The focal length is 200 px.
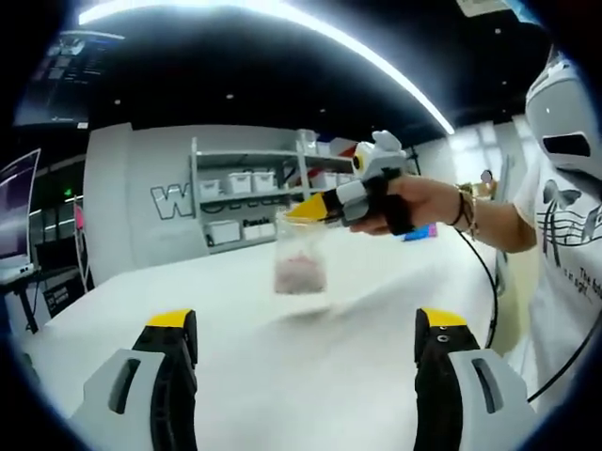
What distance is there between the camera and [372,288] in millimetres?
320

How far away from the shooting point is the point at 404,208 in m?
0.23

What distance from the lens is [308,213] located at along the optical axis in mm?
231

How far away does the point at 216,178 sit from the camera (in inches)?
106.64

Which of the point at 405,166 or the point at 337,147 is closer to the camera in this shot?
the point at 405,166

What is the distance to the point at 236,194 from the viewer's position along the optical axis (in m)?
2.35

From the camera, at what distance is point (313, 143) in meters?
3.26

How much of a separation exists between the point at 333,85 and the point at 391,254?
10.555ft

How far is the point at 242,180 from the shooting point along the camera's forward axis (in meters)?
2.39

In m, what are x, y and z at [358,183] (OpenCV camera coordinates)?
(0.062, -0.051, 0.224)

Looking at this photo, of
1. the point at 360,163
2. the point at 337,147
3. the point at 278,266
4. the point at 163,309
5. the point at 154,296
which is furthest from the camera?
the point at 337,147

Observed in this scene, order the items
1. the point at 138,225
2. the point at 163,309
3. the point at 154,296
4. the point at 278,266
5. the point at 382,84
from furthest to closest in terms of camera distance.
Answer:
the point at 382,84 > the point at 138,225 > the point at 154,296 > the point at 163,309 > the point at 278,266

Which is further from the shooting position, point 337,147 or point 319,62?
point 337,147

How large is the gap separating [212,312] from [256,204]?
296.4 cm

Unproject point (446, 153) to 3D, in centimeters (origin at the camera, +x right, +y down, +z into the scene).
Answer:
(392.3, -205.4, 424.7)

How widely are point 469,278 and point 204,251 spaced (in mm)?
1649

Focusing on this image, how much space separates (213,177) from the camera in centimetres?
267.8

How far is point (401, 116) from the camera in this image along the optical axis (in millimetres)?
3697

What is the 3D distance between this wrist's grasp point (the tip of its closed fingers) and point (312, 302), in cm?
20.9

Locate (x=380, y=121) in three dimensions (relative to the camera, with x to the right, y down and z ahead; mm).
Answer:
(1743, -2461, 3933)

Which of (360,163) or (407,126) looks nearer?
(360,163)

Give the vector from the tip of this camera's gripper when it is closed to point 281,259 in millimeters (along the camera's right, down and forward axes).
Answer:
(-24, -14, 95)

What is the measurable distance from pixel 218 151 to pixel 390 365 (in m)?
2.67

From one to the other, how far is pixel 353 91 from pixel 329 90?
0.45 meters

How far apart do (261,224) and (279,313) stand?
2683 millimetres

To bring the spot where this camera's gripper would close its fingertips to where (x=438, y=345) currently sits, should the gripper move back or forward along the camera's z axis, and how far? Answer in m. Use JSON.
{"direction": "back", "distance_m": 0.063}

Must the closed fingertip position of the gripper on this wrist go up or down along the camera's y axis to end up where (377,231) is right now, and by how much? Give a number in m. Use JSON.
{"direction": "up", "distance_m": 0.044}
